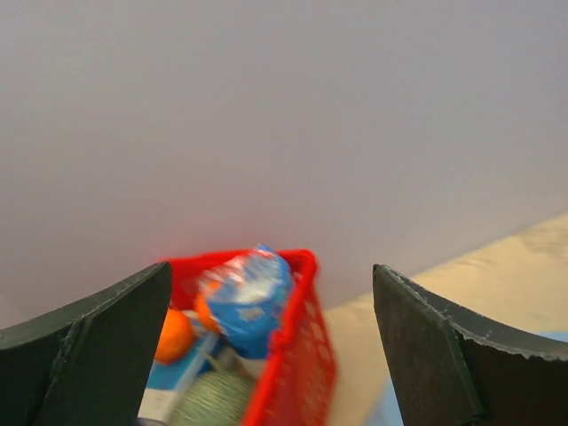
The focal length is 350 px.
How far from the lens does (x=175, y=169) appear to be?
0.519 m

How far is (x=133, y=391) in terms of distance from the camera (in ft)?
0.370

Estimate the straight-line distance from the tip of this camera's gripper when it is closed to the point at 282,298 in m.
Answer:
0.286

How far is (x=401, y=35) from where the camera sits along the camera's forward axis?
0.469 m

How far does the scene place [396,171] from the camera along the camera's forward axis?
0.575 meters

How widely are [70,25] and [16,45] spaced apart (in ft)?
0.235

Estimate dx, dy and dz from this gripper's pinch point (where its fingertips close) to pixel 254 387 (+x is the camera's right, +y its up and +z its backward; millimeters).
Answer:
(-35, -186, -275)

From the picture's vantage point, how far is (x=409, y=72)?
49.9 cm

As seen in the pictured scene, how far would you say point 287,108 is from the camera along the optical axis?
0.499 metres

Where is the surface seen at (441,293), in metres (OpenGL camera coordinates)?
(0.278, -0.142, -0.629)

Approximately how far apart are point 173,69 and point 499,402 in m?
0.491

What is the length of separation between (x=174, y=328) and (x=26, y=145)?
1.093 feet

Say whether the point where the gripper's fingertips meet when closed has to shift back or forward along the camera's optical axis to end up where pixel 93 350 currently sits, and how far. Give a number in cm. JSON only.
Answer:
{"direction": "back", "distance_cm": 6.0}

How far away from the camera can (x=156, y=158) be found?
0.506 meters

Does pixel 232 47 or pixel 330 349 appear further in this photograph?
pixel 330 349

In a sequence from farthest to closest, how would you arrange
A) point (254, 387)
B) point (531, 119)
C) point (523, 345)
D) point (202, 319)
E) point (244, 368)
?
point (531, 119)
point (202, 319)
point (244, 368)
point (254, 387)
point (523, 345)

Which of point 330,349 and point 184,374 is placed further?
point 330,349

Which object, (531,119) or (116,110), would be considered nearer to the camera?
(116,110)

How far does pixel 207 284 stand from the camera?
0.464 metres

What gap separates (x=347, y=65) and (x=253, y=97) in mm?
138

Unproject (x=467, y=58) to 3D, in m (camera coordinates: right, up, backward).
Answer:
(0.260, 0.231, -0.502)

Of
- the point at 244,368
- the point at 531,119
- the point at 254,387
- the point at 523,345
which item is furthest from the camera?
the point at 531,119

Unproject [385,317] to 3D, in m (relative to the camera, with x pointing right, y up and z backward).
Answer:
(0.036, -0.038, -0.128)

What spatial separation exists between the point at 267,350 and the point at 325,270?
258 mm

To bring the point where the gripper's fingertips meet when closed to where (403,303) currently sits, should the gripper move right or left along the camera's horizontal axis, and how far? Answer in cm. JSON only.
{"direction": "right", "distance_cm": 4.4}

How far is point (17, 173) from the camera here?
0.488 metres

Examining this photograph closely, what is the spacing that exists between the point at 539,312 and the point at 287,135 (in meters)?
0.476
